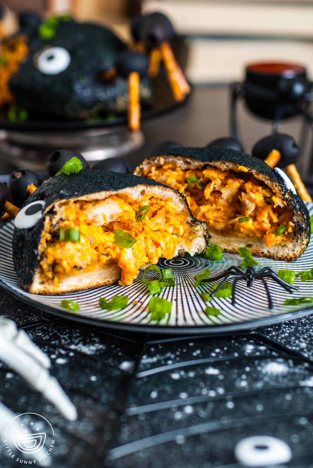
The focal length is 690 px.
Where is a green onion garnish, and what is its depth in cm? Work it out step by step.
Position in the image: (160, 281)
Edges: (143, 283), (174, 276)
Size in the image = √((174 - 143)² + (283 - 276)²) = 32 px
Real size ≈ 1.2 cm
Distance from the camera = focal length · real size / size in the image = 690 · 1.2 / 32 = 25.9 cm
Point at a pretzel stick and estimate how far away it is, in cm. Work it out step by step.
Position in the image: (134, 101)
Edges: (133, 71), (134, 130)
Size in the image = √((134 - 133)² + (130 - 71)²) = 59 px
Real size ≈ 3.8 cm
Distance from the camera = focal length · real size / size in the image = 690 · 3.8 / 59 = 44.4 cm
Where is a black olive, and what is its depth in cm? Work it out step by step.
Position in the image: (280, 146)
Edges: (254, 145), (300, 152)
Size in the image = √((300 - 254)² + (152 - 145)²) = 47 px
Real size ≈ 2.2 cm
Distance from the camera = focal length · real size / size in the image = 690 · 2.2 / 47 = 32.3 cm
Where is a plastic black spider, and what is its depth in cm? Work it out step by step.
Position in the image: (249, 280)
Edges: (203, 279), (297, 286)
Size in the image = √((297 - 203)² + (286 - 279)²) = 94 px
Real size ≈ 3.7 cm
Distance from the camera = focal length · real size / size in the image = 690 · 3.7 / 94 = 27.2 cm
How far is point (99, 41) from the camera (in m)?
0.494
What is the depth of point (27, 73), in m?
0.480
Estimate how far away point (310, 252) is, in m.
0.295
